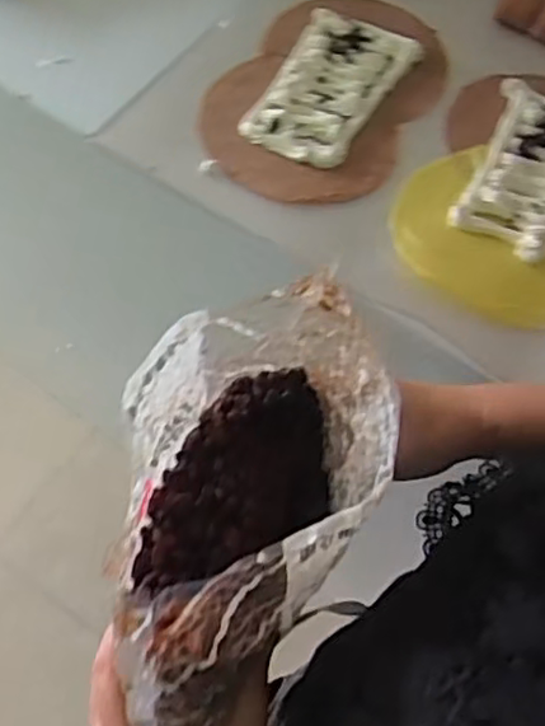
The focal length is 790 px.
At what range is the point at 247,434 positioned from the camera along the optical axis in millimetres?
392

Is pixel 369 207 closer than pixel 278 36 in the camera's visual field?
Yes

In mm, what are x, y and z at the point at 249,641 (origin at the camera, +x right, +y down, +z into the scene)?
(-10, 106, 318)

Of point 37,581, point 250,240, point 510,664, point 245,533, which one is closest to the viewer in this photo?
point 510,664

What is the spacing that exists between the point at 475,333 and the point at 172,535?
44.6 cm

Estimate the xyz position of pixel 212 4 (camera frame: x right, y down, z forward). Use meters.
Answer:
(-0.074, -0.452, 0.953)

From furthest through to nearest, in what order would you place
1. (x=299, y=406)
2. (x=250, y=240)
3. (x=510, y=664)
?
(x=250, y=240)
(x=299, y=406)
(x=510, y=664)

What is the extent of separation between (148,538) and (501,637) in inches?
6.50

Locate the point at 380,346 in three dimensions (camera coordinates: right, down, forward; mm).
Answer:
(96, -16, 726)

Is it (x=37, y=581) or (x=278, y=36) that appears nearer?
(x=278, y=36)

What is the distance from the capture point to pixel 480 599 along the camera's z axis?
300mm

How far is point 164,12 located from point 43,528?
1.054m

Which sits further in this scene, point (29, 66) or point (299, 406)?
point (29, 66)

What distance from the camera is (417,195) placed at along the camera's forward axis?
79.8 centimetres

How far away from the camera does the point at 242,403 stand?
0.391 metres

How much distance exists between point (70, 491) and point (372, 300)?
44.03 inches

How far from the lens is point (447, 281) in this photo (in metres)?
0.741

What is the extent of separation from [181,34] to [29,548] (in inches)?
41.16

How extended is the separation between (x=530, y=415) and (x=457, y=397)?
41 mm

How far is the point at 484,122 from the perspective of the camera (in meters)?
0.885

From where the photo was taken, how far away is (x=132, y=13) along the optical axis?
0.918 m

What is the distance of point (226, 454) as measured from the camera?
392mm

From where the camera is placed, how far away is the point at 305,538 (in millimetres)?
286
